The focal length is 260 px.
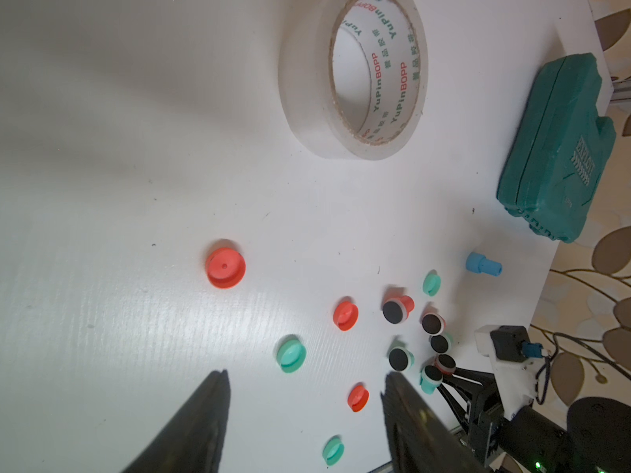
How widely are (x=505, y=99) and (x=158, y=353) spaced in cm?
45.5

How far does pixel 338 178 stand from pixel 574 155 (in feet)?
1.24

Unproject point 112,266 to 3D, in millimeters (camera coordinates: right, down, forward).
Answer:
(-116, 16, 147)

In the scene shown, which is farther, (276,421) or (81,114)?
(276,421)

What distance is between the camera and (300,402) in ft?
0.84

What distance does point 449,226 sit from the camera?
33.7cm

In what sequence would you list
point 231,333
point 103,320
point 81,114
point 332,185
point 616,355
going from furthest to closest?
point 616,355 > point 332,185 > point 231,333 > point 103,320 > point 81,114

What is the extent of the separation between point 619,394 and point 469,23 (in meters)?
0.76

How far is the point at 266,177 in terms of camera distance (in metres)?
0.19

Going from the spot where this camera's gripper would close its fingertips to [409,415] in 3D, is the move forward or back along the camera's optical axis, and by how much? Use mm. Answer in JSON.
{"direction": "back", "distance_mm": 22}

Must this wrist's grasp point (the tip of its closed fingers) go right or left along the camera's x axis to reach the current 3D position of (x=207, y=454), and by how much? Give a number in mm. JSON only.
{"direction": "left", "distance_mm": 30}

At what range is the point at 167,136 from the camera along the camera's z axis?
148 millimetres

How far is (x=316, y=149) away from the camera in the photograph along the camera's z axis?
19.2 centimetres

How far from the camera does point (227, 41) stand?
154 millimetres

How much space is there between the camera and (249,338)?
0.21 meters

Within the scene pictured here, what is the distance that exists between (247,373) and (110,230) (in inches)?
5.63

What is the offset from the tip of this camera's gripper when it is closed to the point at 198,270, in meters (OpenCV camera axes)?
(-0.076, -0.029, 0.079)

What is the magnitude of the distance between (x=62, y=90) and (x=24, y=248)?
0.07 meters

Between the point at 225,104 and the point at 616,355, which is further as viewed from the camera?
the point at 616,355

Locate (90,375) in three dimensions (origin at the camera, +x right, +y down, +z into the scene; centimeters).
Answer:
(-13.4, 7.7, 15.2)

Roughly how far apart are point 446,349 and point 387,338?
0.10 metres

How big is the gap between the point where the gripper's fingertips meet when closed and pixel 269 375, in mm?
151

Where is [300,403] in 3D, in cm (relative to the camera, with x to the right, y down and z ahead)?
(-1.5, 15.4, 25.9)

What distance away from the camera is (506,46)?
0.32 m

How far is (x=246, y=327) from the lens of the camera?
0.671 ft

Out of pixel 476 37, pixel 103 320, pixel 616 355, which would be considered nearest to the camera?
pixel 103 320
